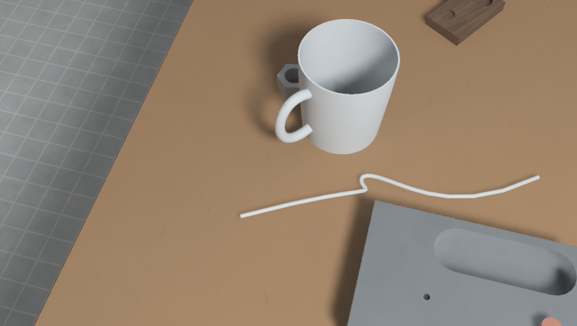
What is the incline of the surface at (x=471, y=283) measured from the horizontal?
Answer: 0 degrees
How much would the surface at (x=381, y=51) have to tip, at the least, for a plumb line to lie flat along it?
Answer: 3 degrees
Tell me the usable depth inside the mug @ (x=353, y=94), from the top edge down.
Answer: 4.0 inches
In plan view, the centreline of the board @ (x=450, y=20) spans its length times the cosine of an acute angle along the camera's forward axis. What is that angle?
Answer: 46 degrees
